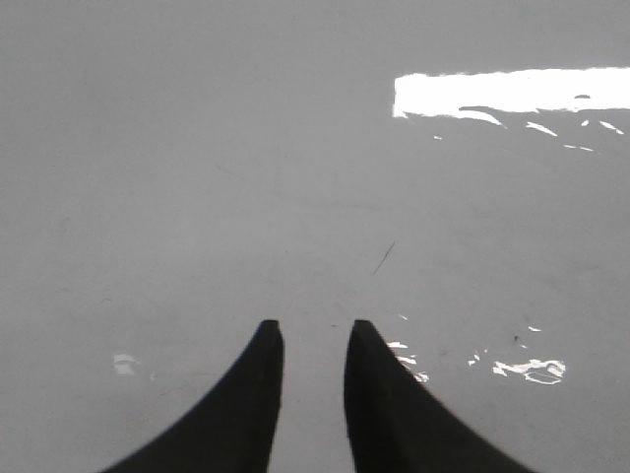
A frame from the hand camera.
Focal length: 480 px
Query: How far away does the spot at pixel [45, 340] sit from the point where this was shot?
Result: approx. 8.9 inches
Query: Which of the two, the spot at pixel [430, 330] or the spot at pixel [37, 103], is further from the camera?
Result: the spot at pixel [37, 103]
Query: The spot at pixel [547, 376] is how far from the camera?
Result: approx. 8.1 inches
Query: Please tell me the depth of the spot at pixel [74, 293] as seen from the camera.
Result: approx. 9.0 inches
Query: The spot at pixel [74, 293] is how far from the spot at pixel [37, 103]?
Result: approx. 3.9 inches
